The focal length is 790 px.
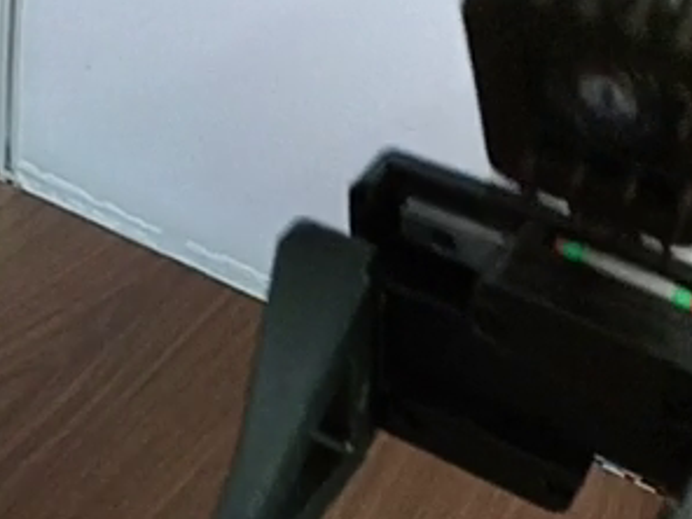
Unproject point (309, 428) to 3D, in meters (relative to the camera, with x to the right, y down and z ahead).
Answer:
(-0.006, 0.030, 0.137)

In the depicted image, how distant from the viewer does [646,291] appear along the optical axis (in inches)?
5.36

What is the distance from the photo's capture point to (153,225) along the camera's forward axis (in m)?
0.725

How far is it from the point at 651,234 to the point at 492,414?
0.074 m

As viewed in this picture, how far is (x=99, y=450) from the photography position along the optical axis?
467 mm

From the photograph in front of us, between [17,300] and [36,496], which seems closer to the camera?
[36,496]

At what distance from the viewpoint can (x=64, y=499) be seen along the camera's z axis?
42.7 centimetres

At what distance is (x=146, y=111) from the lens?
68.4cm

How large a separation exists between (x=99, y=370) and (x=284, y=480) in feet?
1.394

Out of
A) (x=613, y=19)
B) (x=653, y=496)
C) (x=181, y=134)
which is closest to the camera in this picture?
(x=613, y=19)

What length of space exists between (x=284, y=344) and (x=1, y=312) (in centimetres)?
47.9

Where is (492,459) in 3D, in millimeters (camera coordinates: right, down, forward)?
(34, 45, 173)

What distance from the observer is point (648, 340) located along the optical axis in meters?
0.128

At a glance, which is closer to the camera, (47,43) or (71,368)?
(71,368)

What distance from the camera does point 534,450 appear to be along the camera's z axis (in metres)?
0.168

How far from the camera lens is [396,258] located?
165 mm

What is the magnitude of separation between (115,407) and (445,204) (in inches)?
15.70

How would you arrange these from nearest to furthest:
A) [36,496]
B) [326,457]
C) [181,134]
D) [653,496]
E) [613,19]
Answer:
[613,19]
[326,457]
[36,496]
[653,496]
[181,134]

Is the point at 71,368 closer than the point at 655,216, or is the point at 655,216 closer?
the point at 655,216

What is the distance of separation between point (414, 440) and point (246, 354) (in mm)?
408

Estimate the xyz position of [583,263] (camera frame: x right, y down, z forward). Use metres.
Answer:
(0.043, 0.000, 0.141)

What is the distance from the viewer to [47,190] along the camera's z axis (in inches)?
29.59

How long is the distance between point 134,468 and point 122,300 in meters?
0.172
